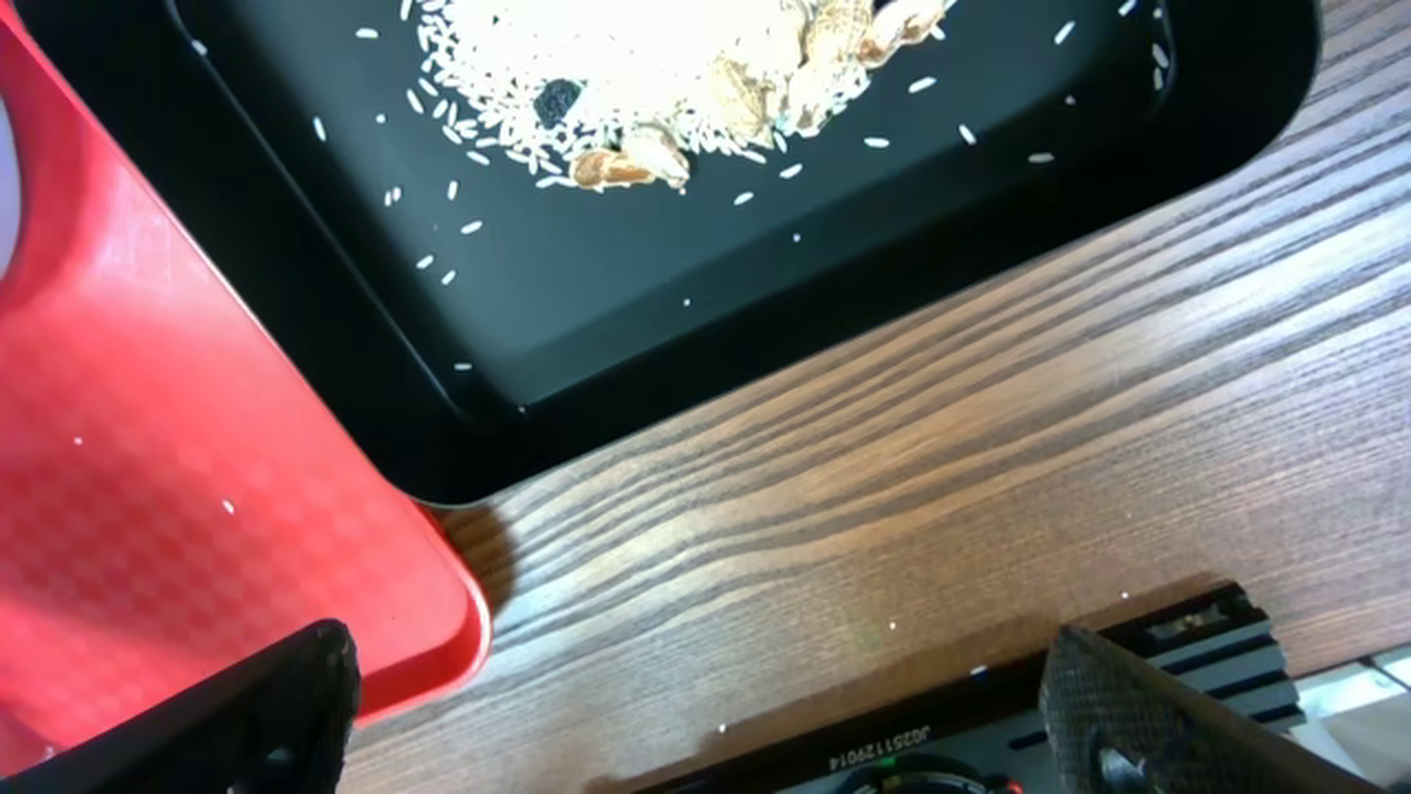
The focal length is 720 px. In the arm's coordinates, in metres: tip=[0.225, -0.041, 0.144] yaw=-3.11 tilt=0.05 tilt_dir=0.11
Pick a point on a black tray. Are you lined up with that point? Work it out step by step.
Black tray: at (633, 296)
Where the gripper would land: (725, 307)
Offset right in the image ≈ -0.030 m
Offset up in the image ≈ 0.003 m
Image right, in the arm's axes = (cos(yaw), sin(yaw)) = (cos(-3.11), sin(-3.11)) = (-1.000, -0.032)
Image up, in the arm's axes = (-sin(yaw), cos(yaw)) = (0.032, -1.000)
Move = offset right · image right + offset up · image up = -0.030 · (-1.000, -0.032) + 0.003 · (0.032, -1.000) = (0.030, -0.002) m
New position = tip + move = (0.225, -0.041) + (0.030, -0.002) = (0.255, -0.043) m
Length of the move = √(0.030² + (-0.002)²) = 0.030 m
Lined up (within 0.02 m)? 0.030 ≥ 0.02, so no
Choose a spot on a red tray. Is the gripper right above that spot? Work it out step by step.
Red tray: at (208, 528)
Where the gripper would land: (725, 307)
Offset right in the image ≈ -0.209 m
Offset up in the image ≈ -0.100 m
Image right, in the arm's axes = (cos(yaw), sin(yaw)) = (cos(-3.11), sin(-3.11)) = (-1.000, -0.032)
Image up, in the arm's axes = (-sin(yaw), cos(yaw)) = (0.032, -1.000)
Move = offset right · image right + offset up · image up = -0.209 · (-1.000, -0.032) + (-0.100) · (0.032, -1.000) = (0.206, 0.107) m
New position = tip + move = (0.225, -0.041) + (0.206, 0.107) = (0.431, 0.066) m
Length of the move = √(0.206² + 0.107²) = 0.232 m
Lined up (within 0.02 m)? 0.232 ≥ 0.02, so no
